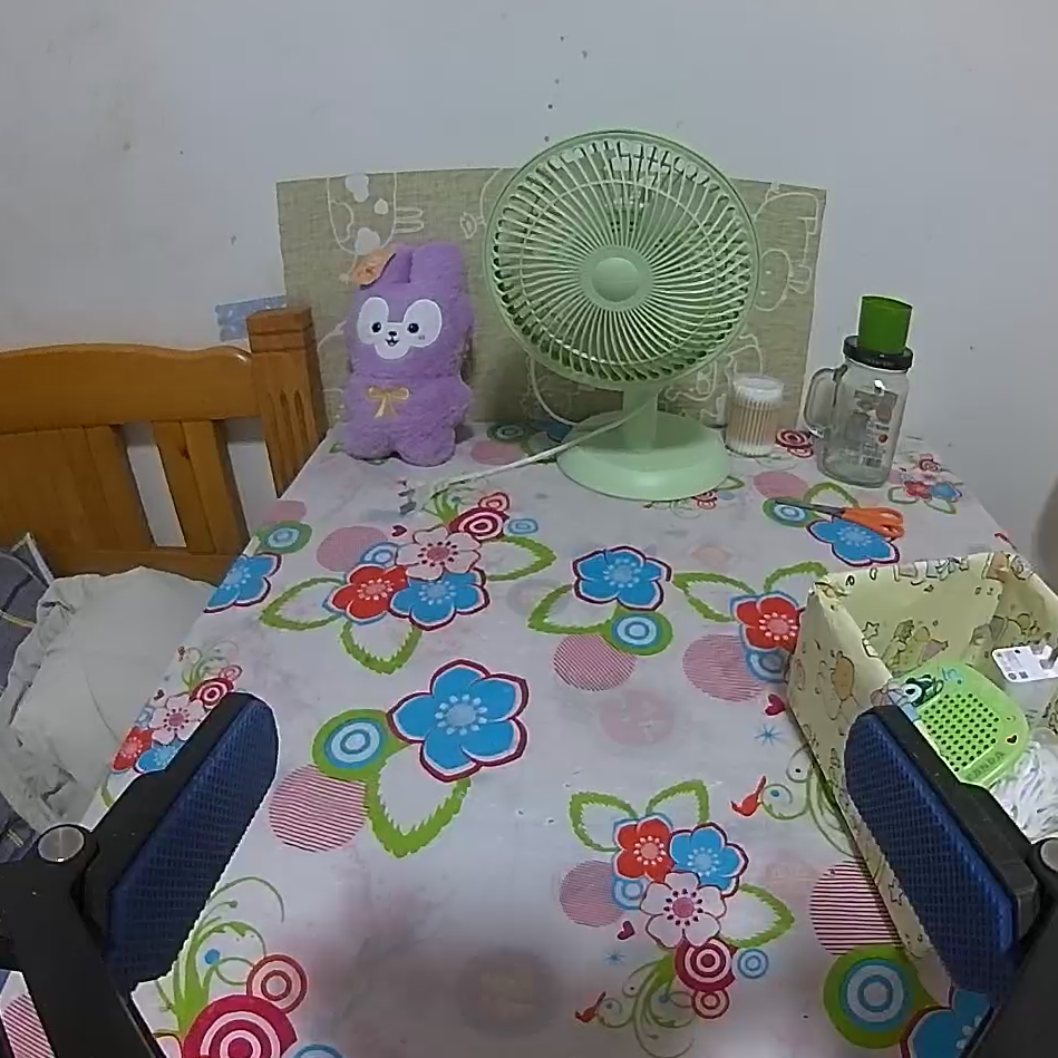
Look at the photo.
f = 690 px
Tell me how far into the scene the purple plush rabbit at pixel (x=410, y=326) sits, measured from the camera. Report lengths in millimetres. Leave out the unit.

643

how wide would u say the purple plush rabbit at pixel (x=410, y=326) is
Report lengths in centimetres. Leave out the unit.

11.7

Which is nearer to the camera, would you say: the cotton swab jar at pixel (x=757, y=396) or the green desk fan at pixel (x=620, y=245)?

green desk fan

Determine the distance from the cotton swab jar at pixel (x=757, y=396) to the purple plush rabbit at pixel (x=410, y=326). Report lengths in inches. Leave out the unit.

14.0

